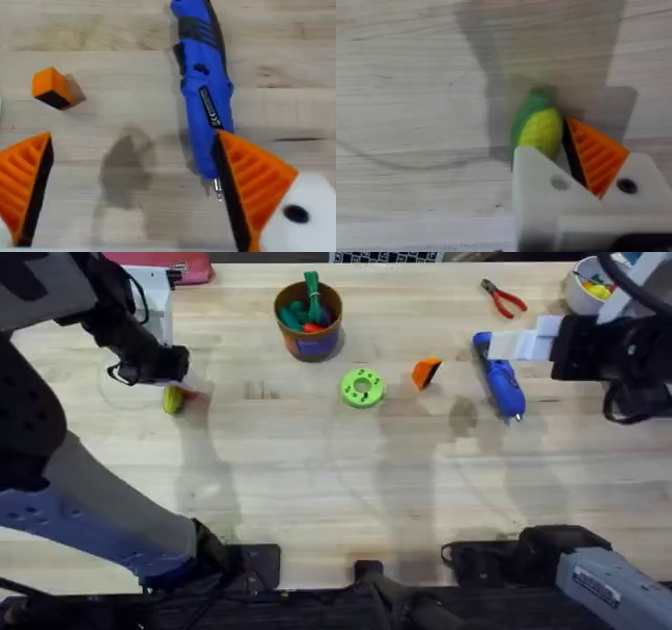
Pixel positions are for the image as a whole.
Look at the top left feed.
(1) Please report the distance between the lens and the spot at <321, 103>.
Solution: roughly 0.404 metres
(2) What is the distance between the camera and the screwdriver @ <201, 79>?
Solution: roughly 0.357 metres
(3) Check whether the distance from the camera to the spot at <192, 17> exceeds 0.2 metres.
Solution: yes
(4) Find out if the spot at <90, 61> is farther than 0.2 metres from the camera
Solution: yes
(5) Depth of the spot at <108, 246> from the viewer?
Solution: roughly 0.374 metres
(6) Estimate depth: the spot at <293, 24>.
Solution: roughly 0.411 metres
(7) what is distance between the screwdriver @ <201, 79> and the spot at <276, 132>
Solution: roughly 0.110 metres
(8) Need depth of the spot at <177, 64> from the camera.
Solution: roughly 0.399 metres
